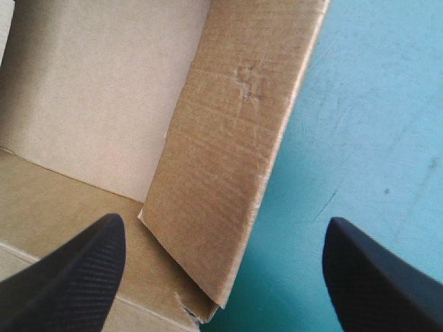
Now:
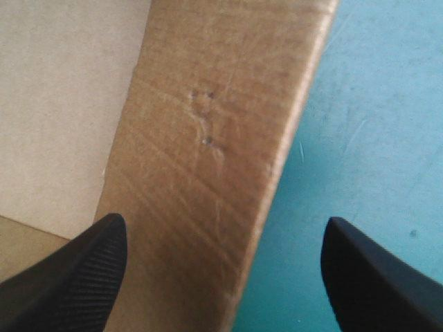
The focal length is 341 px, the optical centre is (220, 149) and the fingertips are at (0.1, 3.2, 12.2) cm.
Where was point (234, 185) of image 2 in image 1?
[266, 115]
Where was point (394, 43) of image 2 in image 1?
[371, 52]
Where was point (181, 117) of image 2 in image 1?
[228, 86]
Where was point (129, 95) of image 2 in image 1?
[187, 80]
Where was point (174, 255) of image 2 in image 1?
[223, 167]
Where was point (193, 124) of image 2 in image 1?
[238, 87]
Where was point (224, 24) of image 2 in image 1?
[260, 25]
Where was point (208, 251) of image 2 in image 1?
[247, 157]
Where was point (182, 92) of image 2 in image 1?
[229, 70]
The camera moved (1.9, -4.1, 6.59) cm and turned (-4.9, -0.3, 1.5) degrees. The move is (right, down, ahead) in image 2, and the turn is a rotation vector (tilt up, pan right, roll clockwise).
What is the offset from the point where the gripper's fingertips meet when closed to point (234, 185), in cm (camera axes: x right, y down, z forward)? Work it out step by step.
Same point in image 1: (266, 115)
Lens distortion: small
Without the rotation = (266, 115) rotated by (4.9, 0.3, -1.5) degrees = (267, 84)
Disparity in y = 84 - 185 = -101 px
Pixels from centre = 84 - 149 = -65 px
Depth = (focal length * move down - pixels from centre * move ahead) / disparity = (341 * (-4.1) - (-65) * 6.59) / (-101) = (-1398.1 - (-428.35)) / (-101) = -969.75 / (-101) = 9.6 cm
Right of the camera = (x - centre x) * depth / focal length = (234 - 220) * 9.6 / 341 = 0.4 cm
Down from the camera = (y - centre y) * depth / focal length = (185 - 149) * 9.6 / 341 = 1.0 cm
Offset = (right, down, depth) - fingertips = (0.4, 1.0, 9.6) - (0.1, 3.2, 12.2) = (0.3, -2.2, -2.6) cm
Would the fingertips close on that exact spot? no
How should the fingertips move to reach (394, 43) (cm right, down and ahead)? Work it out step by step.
Same point in image 1: (371, 52)
Lens distortion: small
Without the rotation = (371, 52) rotated by (4.9, 0.3, -1.5) degrees = (375, 15)
Disparity in y = 15 - 43 = -28 px
Pixels from centre = 15 - 149 = -134 px
Depth = (focal length * move down - pixels from centre * move ahead) / disparity = (341 * (-4.1) - (-134) * 6.59) / (-28) = (-1398.1 - (-883.06)) / (-28) = -515.04 / (-28) = 18.4 cm
Right of the camera = (x - centre x) * depth / focal length = (394 - 220) * 18.4 / 341 = 9.4 cm
Down from the camera = (y - centre y) * depth / focal length = (43 - 149) * 18.4 / 341 = -5.7 cm
Offset = (right, down, depth) - fingertips = (9.4, -5.7, 18.4) - (0.1, 3.2, 12.2) = (9.3, -8.9, 6.2) cm
Would the fingertips close on that exact spot? no
